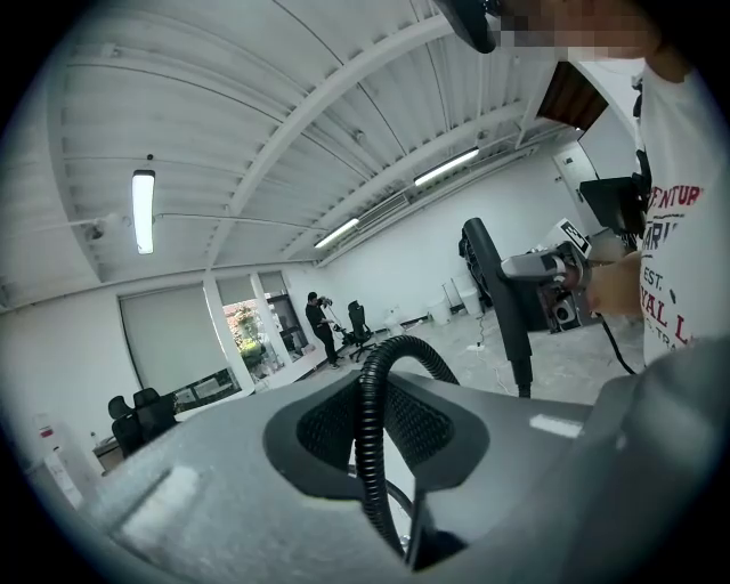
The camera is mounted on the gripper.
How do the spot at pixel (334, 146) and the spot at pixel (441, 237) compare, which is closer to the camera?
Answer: the spot at pixel (334, 146)
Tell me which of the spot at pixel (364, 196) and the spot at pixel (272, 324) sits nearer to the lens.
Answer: the spot at pixel (364, 196)
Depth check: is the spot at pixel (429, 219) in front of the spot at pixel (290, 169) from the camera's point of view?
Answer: no
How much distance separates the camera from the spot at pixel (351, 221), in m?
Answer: 3.07 meters
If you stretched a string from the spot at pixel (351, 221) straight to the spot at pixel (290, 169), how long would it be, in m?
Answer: 1.54 meters
